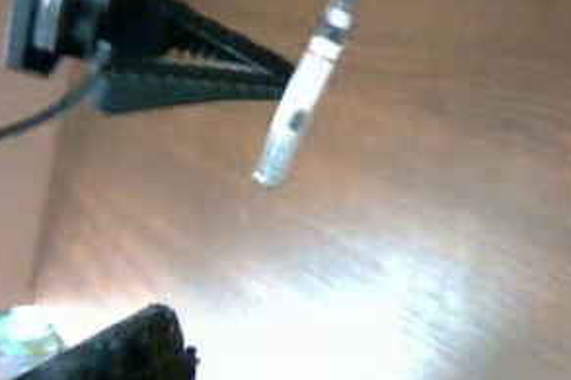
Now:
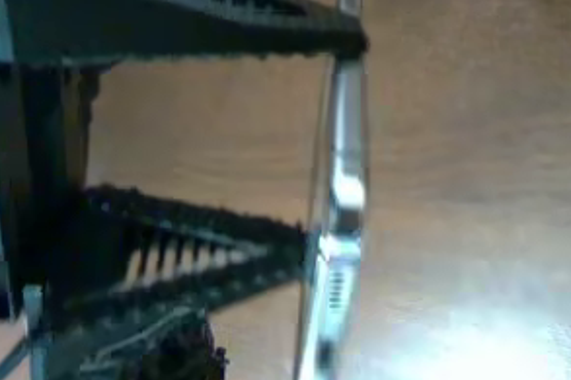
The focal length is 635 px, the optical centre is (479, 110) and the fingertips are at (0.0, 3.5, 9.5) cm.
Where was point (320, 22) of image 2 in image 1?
out of view
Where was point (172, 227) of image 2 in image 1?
[206, 36]
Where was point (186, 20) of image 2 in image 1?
out of view
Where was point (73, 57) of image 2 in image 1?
out of view
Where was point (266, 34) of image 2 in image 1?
out of view
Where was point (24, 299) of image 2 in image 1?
[97, 48]
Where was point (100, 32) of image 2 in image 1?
out of view
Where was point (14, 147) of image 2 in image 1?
out of view
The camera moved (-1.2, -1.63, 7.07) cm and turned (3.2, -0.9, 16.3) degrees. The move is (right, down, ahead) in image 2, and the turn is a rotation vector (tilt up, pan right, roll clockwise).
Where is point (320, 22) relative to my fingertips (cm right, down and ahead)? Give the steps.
In image 1: out of view, so can't triangulate
Depth by eye ≈ 15.9 cm
Right of the camera = (x - centre x) × depth / focal length = (320 - 479) × 15.9 / 635 = -4.0 cm
Down from the camera = (y - centre y) × depth / focal length = (22 - 110) × 15.9 / 635 = -2.2 cm
From the fingertips = (right, down, depth) - fingertips = (-4.0, -2.2, 15.9) - (0.0, 3.5, 9.5) = (-4.0, -5.7, 6.4) cm
Between the fingers? no
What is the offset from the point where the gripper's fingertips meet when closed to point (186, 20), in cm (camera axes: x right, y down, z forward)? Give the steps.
In image 1: out of view, so can't triangulate
Depth by eye ≈ 13.6 cm
Right of the camera = (x - centre x) × depth / focal length = (186 - 479) × 13.6 / 635 = -6.3 cm
Down from the camera = (y - centre y) × depth / focal length = (20 - 110) × 13.6 / 635 = -1.9 cm
From the fingertips = (right, down, depth) - fingertips = (-6.3, -1.9, 13.6) - (0.0, 3.5, 9.5) = (-6.3, -5.4, 4.1) cm
Between the fingers? no
